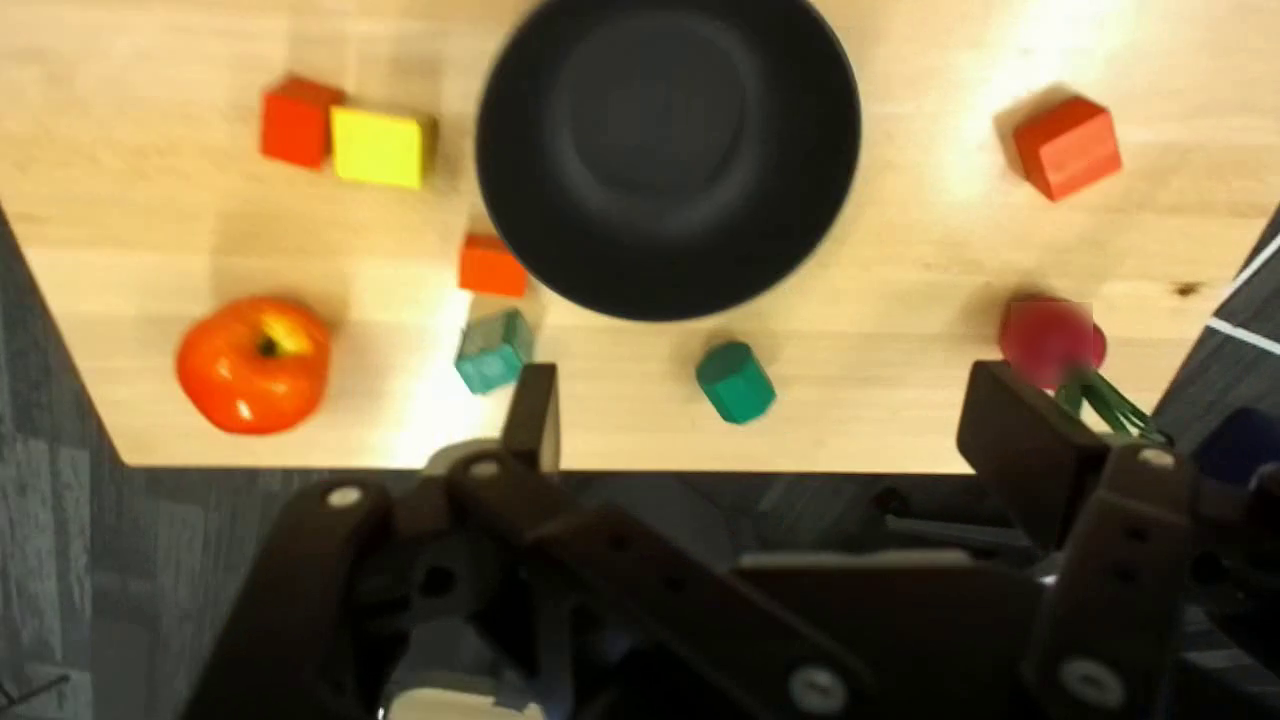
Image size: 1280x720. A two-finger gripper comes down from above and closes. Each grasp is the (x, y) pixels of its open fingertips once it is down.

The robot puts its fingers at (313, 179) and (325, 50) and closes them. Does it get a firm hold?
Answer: Yes

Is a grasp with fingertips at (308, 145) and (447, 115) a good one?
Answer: No

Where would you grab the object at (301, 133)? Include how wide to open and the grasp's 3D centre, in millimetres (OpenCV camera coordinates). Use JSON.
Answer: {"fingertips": [[355, 192], [357, 52]], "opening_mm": 71, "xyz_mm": [-142, -118, 365]}

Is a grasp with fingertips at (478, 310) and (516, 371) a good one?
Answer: Yes

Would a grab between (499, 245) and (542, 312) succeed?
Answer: No

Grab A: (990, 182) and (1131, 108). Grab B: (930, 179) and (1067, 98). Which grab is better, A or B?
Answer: A

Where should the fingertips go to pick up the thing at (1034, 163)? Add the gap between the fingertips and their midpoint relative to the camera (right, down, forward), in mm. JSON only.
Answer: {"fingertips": [[1003, 172], [1115, 114]], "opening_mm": 59, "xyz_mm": [220, -117, 389]}

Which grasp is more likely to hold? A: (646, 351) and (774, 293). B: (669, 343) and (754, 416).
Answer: B

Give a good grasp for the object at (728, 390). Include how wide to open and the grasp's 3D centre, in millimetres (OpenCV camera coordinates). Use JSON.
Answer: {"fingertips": [[693, 391], [775, 350]], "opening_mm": 58, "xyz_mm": [58, 5, 464]}

